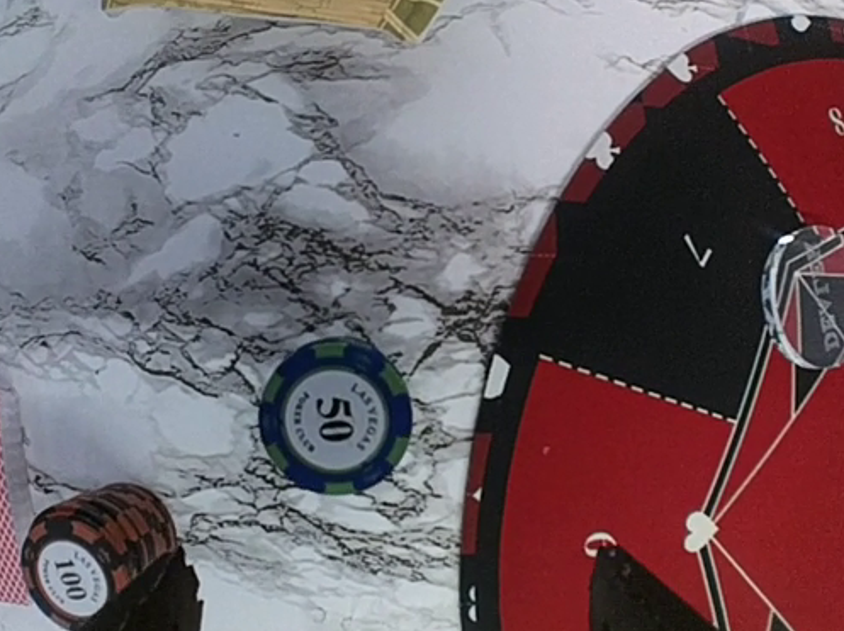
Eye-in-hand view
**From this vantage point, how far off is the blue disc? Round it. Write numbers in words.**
Six inches.

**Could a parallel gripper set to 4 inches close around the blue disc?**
Yep.

